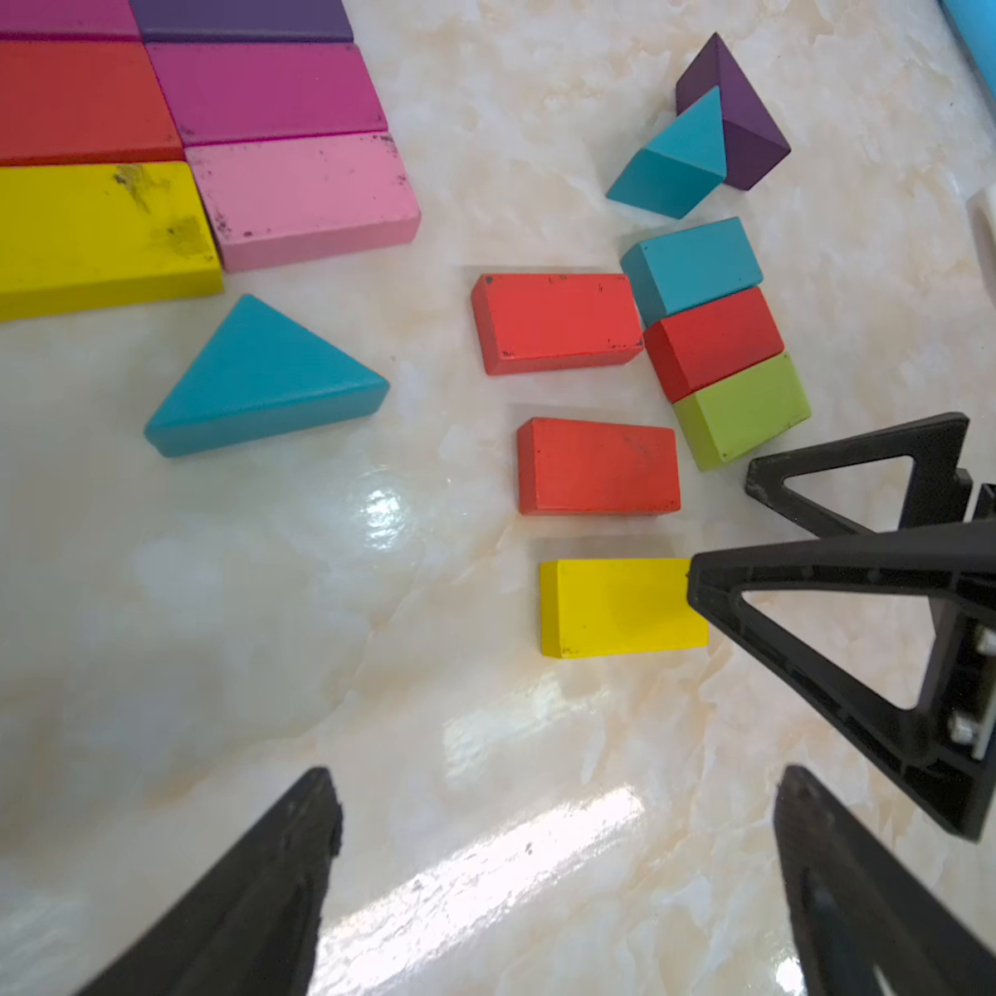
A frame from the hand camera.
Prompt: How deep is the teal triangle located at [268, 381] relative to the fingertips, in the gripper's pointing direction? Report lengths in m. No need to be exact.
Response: 0.07m

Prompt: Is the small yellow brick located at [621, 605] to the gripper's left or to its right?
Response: right

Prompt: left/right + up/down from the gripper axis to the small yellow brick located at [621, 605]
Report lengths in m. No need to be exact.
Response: 0.02m to the right / 0.03m down

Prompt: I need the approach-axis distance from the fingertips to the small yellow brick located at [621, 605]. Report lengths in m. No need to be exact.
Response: 0.09m

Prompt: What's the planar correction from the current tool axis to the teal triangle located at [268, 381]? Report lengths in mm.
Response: 72mm to the left / 47mm up

